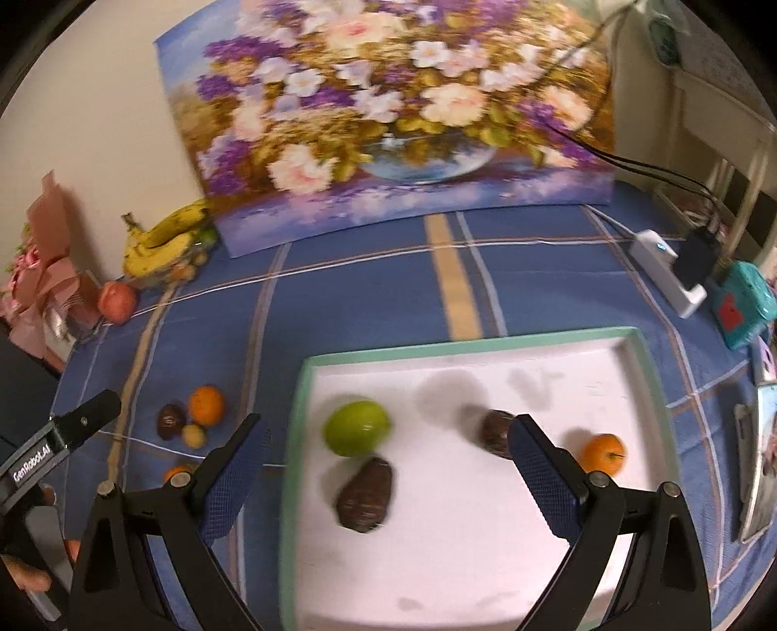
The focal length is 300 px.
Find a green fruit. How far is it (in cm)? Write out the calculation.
Position in the image: (360, 425)
Edges: (338, 409), (376, 448)
Span in the image = sqrt((376 - 338)**2 + (448 - 409)**2) = 54 px
Physical span ~ 3.7 cm
Depth = focal length * physical span / span in the image = 300 * 3.7 / 54 = 20.6 cm
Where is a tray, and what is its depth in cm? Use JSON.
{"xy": [465, 551], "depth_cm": 15.9}
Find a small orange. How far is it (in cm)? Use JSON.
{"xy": [206, 402], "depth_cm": 23.6}
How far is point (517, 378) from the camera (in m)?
0.224
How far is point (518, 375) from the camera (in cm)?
22.5
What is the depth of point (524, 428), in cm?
9.1
